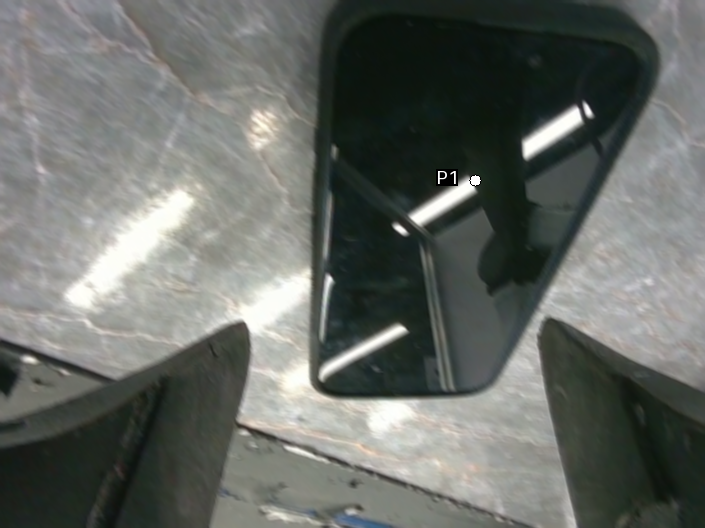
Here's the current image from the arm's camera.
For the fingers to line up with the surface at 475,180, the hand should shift 22 millimetres right.
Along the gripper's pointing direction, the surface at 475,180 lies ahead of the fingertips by 23 millimetres.
